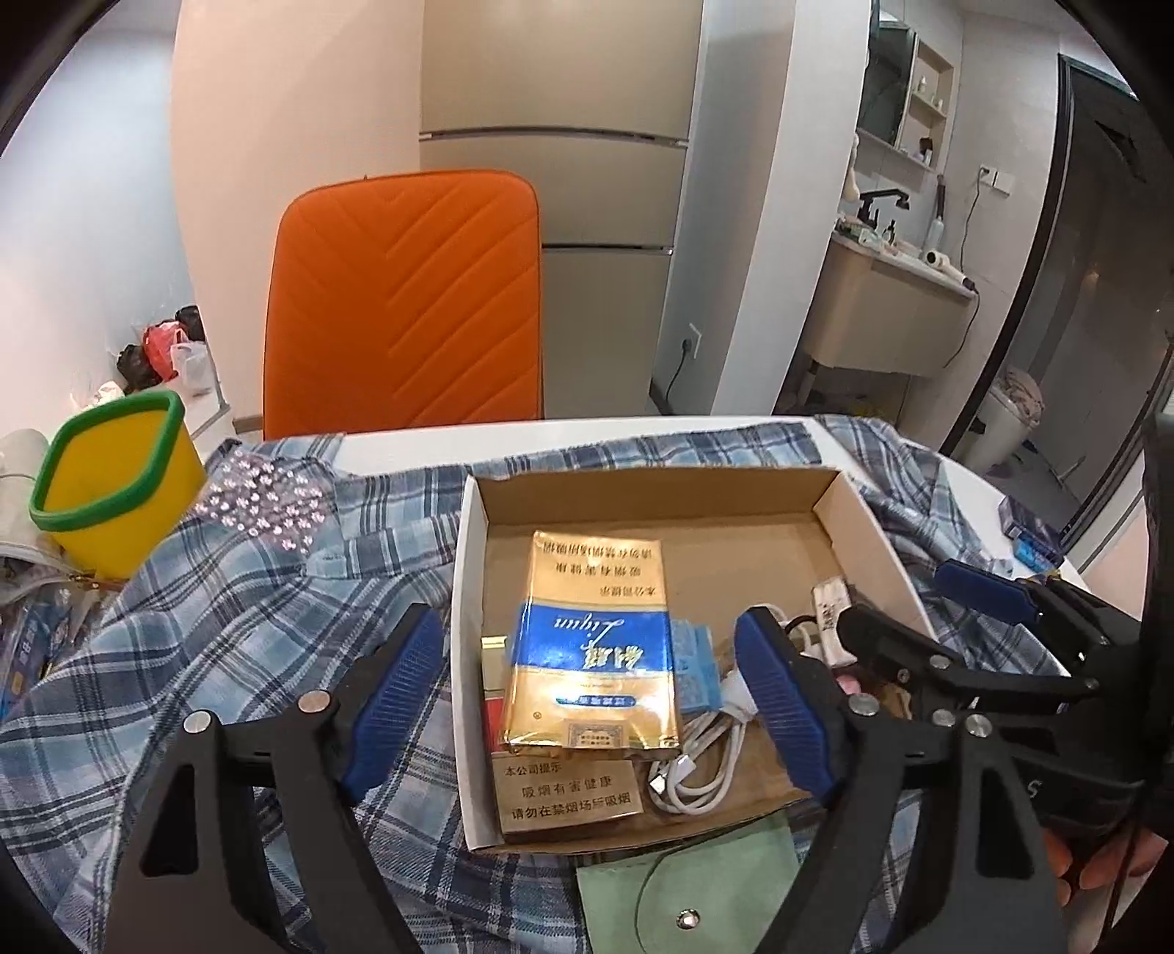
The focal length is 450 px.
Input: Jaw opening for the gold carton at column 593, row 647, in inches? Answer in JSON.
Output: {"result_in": 2.1}
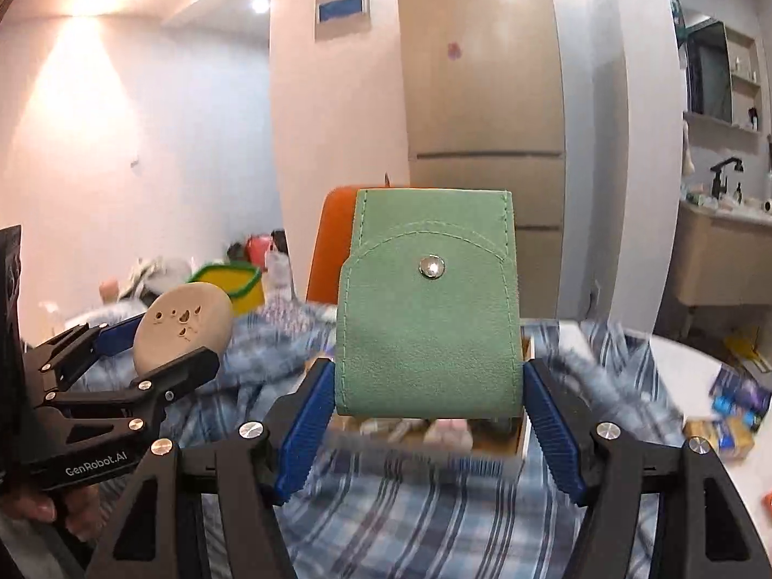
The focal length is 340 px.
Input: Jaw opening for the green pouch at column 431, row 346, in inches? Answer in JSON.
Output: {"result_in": 2.7}
